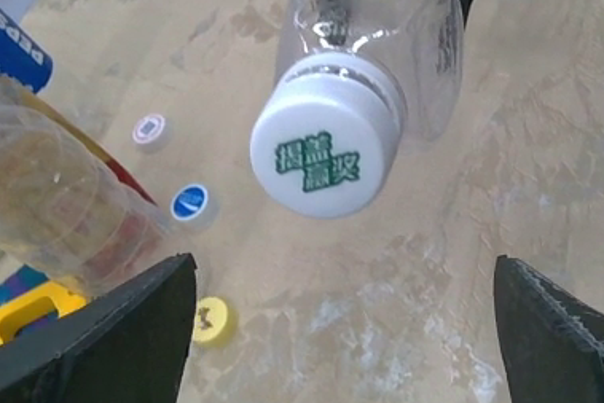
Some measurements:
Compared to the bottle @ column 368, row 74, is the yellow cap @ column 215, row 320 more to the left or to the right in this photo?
Left.
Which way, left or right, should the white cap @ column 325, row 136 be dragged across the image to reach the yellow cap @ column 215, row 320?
Left.
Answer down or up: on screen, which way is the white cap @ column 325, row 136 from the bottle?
Down.
